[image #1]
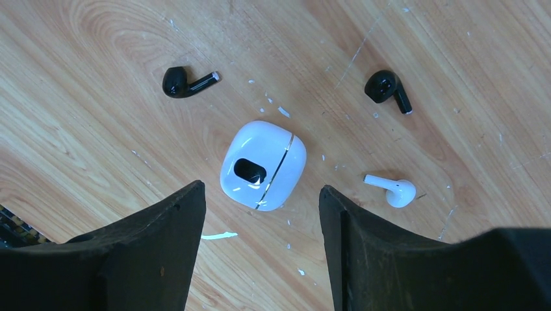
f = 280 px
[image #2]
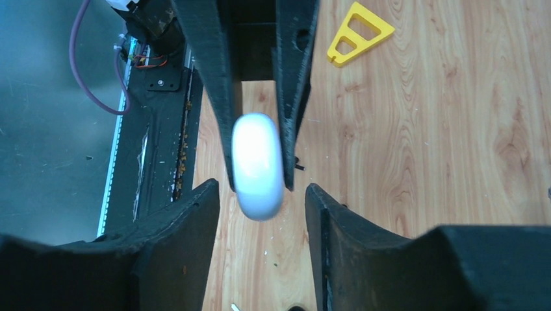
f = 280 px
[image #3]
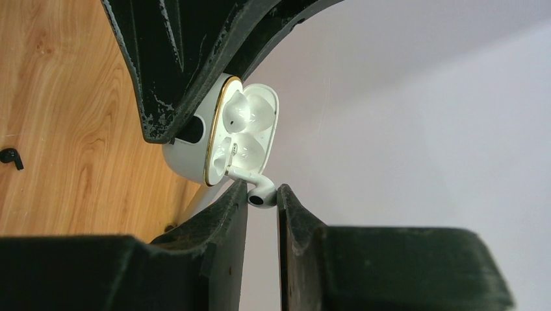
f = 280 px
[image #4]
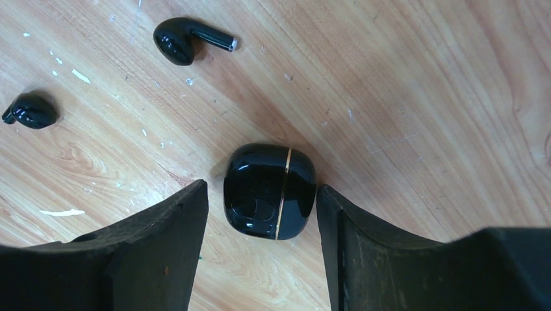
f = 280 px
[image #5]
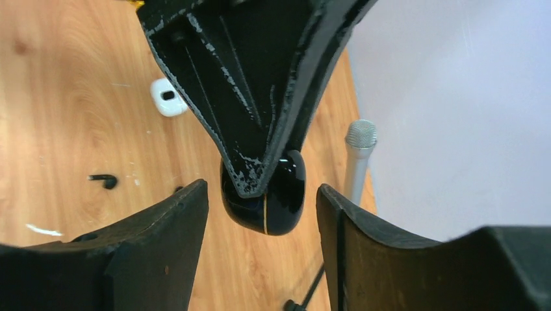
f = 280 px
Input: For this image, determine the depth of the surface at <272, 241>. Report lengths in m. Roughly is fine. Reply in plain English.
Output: The surface at <272, 241> sits 0.48 m from the camera.
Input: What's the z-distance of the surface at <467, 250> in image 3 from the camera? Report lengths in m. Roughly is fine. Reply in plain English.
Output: The distance between the lens and the surface at <467, 250> in image 3 is 0.03 m.
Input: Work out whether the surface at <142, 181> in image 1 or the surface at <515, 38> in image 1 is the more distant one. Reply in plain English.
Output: Of the surface at <142, 181> in image 1 and the surface at <515, 38> in image 1, the one with the larger depth is the surface at <142, 181> in image 1.
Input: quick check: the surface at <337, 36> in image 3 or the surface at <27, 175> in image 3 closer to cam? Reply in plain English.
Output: Of the surface at <337, 36> in image 3 and the surface at <27, 175> in image 3, nearest the camera position is the surface at <27, 175> in image 3.
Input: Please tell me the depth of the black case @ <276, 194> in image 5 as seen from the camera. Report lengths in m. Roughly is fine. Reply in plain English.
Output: The camera sees the black case @ <276, 194> in image 5 at a depth of 0.13 m.
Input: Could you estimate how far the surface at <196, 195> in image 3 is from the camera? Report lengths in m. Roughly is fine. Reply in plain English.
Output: By my estimate, the surface at <196, 195> in image 3 is 0.54 m from the camera.
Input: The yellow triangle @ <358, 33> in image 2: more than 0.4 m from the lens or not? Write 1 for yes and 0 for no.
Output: 1
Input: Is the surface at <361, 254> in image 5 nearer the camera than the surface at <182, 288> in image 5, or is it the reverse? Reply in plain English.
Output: For the surface at <361, 254> in image 5 versus the surface at <182, 288> in image 5, closer to the camera is the surface at <361, 254> in image 5.
